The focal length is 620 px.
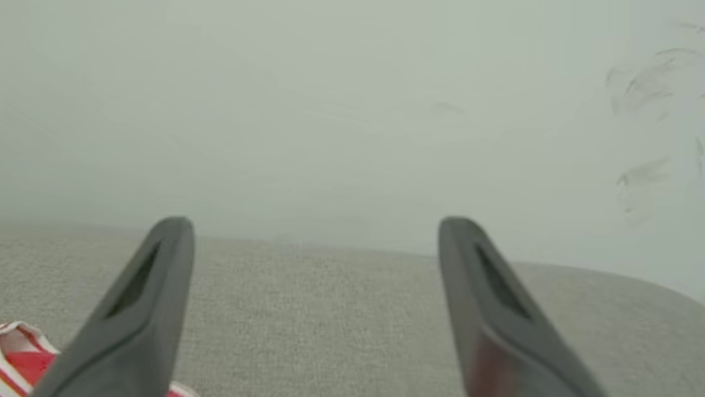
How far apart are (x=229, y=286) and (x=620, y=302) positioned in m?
0.274

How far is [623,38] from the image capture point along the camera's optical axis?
1.884 ft

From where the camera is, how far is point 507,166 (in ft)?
2.032

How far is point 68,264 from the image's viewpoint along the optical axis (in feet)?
1.221

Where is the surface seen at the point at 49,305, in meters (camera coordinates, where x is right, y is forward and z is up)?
(-0.165, 0.325, -0.058)

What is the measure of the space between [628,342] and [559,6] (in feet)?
1.013

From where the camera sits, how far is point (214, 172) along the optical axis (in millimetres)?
603

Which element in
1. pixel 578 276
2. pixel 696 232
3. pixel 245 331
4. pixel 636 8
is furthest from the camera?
pixel 696 232

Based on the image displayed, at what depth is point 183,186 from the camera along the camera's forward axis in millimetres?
606

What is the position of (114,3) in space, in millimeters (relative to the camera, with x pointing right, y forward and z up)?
(-211, 531, 174)

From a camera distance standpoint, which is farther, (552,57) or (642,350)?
(552,57)

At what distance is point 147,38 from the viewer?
0.545 m

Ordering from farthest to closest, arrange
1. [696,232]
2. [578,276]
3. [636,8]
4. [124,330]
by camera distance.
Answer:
[696,232], [636,8], [578,276], [124,330]

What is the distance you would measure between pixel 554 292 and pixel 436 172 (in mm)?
208

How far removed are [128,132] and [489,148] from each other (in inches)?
13.82

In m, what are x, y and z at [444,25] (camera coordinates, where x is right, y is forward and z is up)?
(0.082, 0.560, 0.156)

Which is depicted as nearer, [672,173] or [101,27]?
[101,27]

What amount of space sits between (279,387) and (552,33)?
42.3 cm

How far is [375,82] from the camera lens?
57.7 centimetres

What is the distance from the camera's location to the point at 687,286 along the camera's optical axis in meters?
0.691

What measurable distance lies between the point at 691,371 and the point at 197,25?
46.0 centimetres

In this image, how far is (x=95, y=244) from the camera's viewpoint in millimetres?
407
